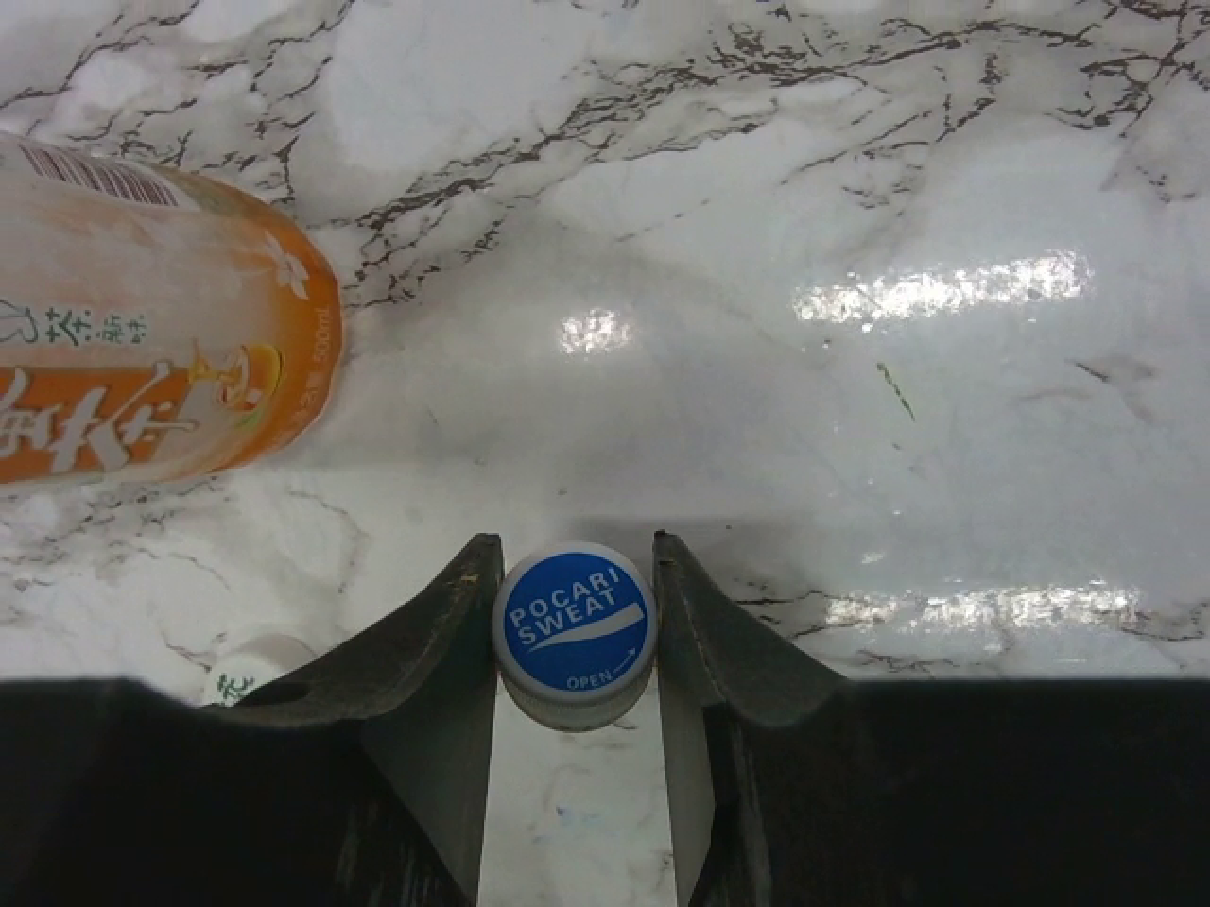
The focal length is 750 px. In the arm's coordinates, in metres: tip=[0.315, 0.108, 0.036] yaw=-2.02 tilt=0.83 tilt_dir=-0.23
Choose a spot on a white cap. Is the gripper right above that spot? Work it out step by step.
White cap: at (573, 615)
Where the gripper would land: (579, 555)
Offset right in the image: about 0.005 m
Offset up in the image: about -0.006 m
Image right, in the arm's axes = (cos(yaw), sin(yaw)) = (cos(-2.02), sin(-2.02)) = (-0.434, -0.901)
Image up, in the arm's axes = (-sin(yaw), cos(yaw)) = (0.901, -0.434)
Move = offset right * image right + offset up * image up = 0.005 * (-0.434, -0.901) + (-0.006) * (0.901, -0.434) = (-0.008, -0.002) m
New position = tip + move = (0.315, 0.108) + (-0.008, -0.002) = (0.307, 0.106) m
Distance to move = sqrt((-0.008)^2 + (-0.002)^2) = 0.008 m
Lined up (within 0.02 m)? 0.008 < 0.02, so yes
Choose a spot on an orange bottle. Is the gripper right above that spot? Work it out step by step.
Orange bottle: at (171, 310)
Where the gripper would land: (579, 555)
Offset right in the image: about -0.057 m
Offset up in the image: about 0.046 m
Image right, in the arm's axes = (cos(yaw), sin(yaw)) = (cos(-2.02), sin(-2.02)) = (-0.434, -0.901)
Image up, in the arm's axes = (-sin(yaw), cos(yaw)) = (0.901, -0.434)
Move = offset right * image right + offset up * image up = -0.057 * (-0.434, -0.901) + 0.046 * (0.901, -0.434) = (0.066, 0.031) m
New position = tip + move = (0.315, 0.108) + (0.066, 0.031) = (0.381, 0.139) m
Distance to move = sqrt(0.066^2 + 0.031^2) = 0.073 m
Lined up (within 0.02 m)? 0.073 >= 0.02, so no
